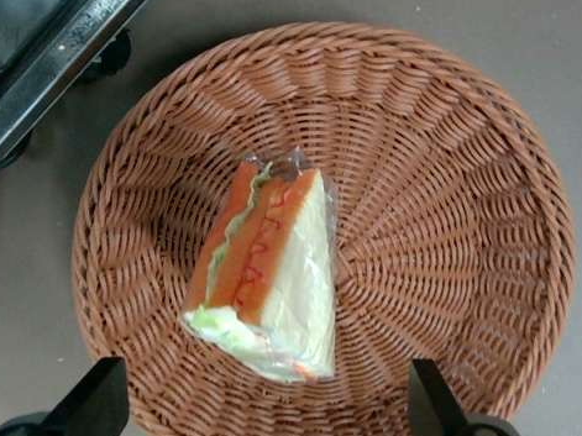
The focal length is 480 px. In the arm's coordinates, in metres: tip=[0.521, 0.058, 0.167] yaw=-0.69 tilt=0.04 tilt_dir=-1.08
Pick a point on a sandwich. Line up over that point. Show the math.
Sandwich: at (265, 274)
Spot straight below the gripper: (274, 321)
Offset right in the image ~ -0.004 m
Offset up in the image ~ 0.016 m
Image right, in the arm's axes = (cos(yaw), sin(yaw)) = (cos(-0.69), sin(-0.69)) = (0.771, -0.637)
Image up, in the arm's axes = (-sin(yaw), cos(yaw)) = (0.637, 0.771)
Move = offset right * image right + offset up * image up = -0.004 * (0.771, -0.637) + 0.016 * (0.637, 0.771) = (0.007, 0.015) m
New position = tip + move = (0.521, 0.058) + (0.007, 0.015) = (0.528, 0.073) m
Length of the move = sqrt(0.007**2 + 0.015**2) = 0.017 m
Already lined up (within 0.02 m)? 0.017 < 0.02, so yes
